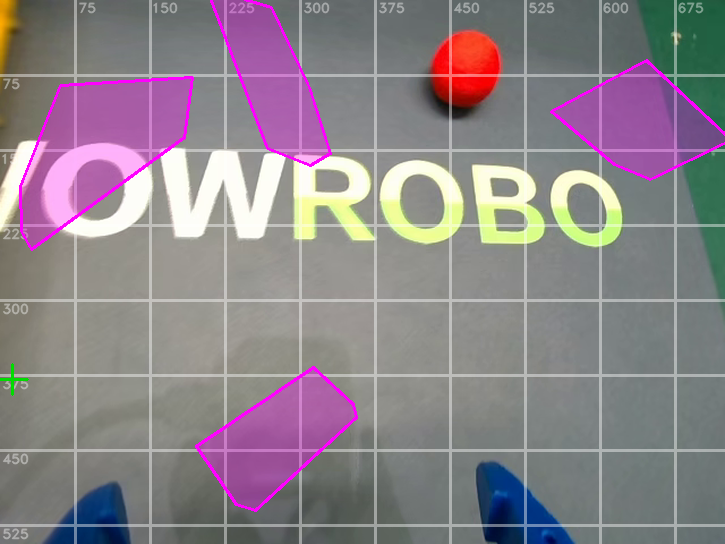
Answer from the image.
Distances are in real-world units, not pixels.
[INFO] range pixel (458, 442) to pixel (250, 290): 11.1 centimeters
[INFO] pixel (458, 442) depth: 16.8 centimeters
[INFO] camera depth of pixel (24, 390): 14.8 centimeters
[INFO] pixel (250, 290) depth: 17.4 centimeters
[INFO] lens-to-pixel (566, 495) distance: 16.7 centimeters
